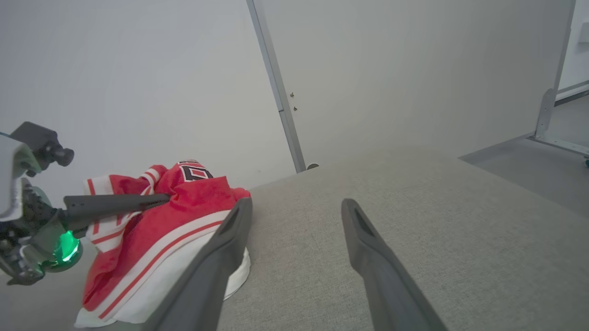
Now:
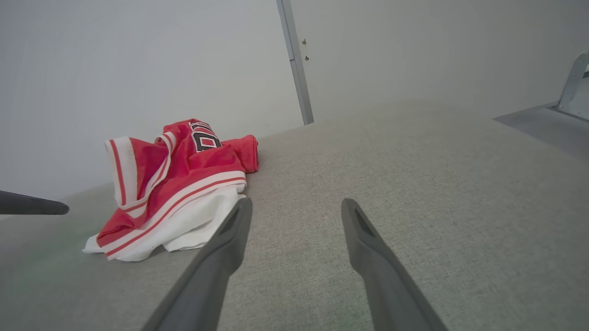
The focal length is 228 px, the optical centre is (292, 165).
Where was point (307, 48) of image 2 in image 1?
[295, 99]
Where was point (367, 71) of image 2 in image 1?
[352, 117]
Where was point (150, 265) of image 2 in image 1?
out of view
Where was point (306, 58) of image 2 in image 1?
[294, 108]
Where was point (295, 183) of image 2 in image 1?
[287, 245]
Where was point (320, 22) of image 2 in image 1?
[305, 77]
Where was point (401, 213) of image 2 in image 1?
hidden
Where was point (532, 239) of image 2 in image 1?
[516, 301]
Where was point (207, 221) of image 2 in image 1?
hidden
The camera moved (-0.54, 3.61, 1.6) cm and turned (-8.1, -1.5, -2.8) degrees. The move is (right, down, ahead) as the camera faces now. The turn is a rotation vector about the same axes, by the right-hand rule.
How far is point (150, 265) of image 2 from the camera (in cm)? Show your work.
In image 1: out of view, so can't triangulate
Depth by eye ~ 22.1 cm
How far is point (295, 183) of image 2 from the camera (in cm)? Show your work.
In image 1: (287, 245)
Lens distortion: small
Without the rotation = (287, 245) rotated by (8.1, 1.5, 2.8) degrees = (290, 210)
Parallax in y = 210 - 183 = 27 px
Pixels from centre = 210 - 165 = 45 px
Depth = (focal length * move down - pixels from centre * move ahead) / parallax = (228 * 3.61 - 45 * 1.6) / 27 = (823.08 - 72) / 27 = 751.08 / 27 = 27.8 cm
